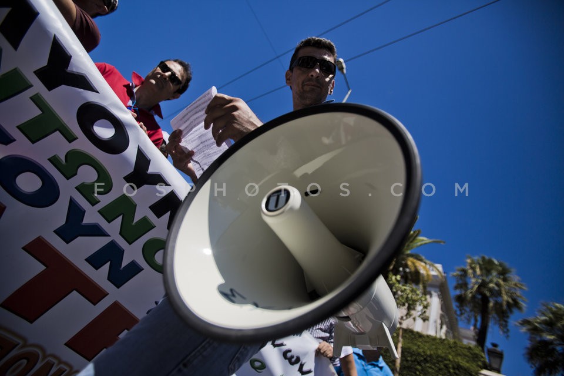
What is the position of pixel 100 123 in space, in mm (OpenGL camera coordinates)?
(-862, 309, -1400)

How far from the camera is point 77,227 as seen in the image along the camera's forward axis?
1.31m

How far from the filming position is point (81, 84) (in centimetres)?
135

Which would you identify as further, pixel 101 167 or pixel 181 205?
pixel 101 167

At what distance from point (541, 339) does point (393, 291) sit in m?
12.0

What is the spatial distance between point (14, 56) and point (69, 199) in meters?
0.61

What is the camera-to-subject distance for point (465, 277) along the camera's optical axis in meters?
17.8

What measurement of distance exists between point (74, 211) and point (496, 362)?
1045 centimetres

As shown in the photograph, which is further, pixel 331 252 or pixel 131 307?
pixel 131 307

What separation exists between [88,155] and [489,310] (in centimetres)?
2074

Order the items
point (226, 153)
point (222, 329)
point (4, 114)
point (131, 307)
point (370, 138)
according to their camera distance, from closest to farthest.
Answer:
point (222, 329)
point (370, 138)
point (226, 153)
point (4, 114)
point (131, 307)

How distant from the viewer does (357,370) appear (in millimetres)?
2477

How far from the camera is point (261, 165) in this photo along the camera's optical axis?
946mm

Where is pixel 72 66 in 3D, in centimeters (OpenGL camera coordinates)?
(-94, 55, -132)

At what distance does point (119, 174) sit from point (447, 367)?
27.0ft

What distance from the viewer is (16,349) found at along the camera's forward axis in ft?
3.83

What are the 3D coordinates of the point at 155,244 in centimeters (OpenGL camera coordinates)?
(-63, -28, -147)

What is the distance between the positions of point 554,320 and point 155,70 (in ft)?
65.1

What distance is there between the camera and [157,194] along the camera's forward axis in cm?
151

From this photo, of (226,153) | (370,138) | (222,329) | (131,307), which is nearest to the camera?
(222,329)

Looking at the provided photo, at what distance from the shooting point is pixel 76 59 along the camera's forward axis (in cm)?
133

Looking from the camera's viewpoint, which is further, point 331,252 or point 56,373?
point 56,373

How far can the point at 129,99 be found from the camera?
1.85 metres
